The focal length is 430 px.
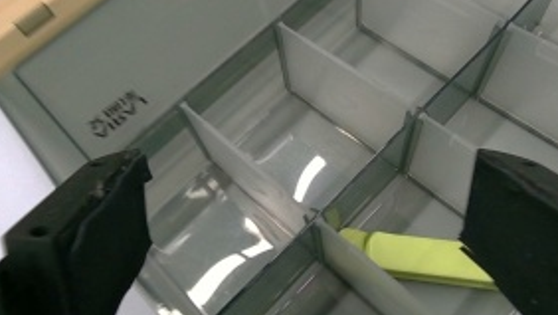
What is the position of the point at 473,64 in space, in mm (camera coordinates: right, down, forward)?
(68, -32, 150)

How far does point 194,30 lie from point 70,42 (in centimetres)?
7.0

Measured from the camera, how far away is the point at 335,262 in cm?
14.6

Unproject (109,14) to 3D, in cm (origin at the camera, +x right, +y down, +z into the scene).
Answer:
(-9.5, -8.0, 24.3)

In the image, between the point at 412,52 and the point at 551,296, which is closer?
the point at 551,296

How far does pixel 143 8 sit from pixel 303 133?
12.5 cm

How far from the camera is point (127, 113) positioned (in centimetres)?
20.9

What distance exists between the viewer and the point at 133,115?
0.209 m

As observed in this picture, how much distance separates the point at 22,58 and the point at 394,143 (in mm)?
208

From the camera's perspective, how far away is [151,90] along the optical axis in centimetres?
21.5

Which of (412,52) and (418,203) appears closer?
(418,203)

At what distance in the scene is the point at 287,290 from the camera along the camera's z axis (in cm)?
15.3

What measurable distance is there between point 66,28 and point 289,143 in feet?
0.492

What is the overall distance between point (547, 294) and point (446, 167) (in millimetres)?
78

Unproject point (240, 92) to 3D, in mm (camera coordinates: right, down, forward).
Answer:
(-18, -31, 204)

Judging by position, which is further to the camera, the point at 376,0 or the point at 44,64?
the point at 44,64

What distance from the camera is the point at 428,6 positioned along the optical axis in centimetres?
17.1

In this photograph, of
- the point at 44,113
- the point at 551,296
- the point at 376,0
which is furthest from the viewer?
the point at 44,113

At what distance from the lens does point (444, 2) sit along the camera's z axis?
0.537 feet

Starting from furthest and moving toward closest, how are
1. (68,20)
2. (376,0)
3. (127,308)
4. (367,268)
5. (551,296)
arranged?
(68,20) > (376,0) > (127,308) > (367,268) > (551,296)

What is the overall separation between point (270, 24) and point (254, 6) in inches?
2.92

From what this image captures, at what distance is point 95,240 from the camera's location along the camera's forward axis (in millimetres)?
70

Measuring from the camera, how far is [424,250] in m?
0.145
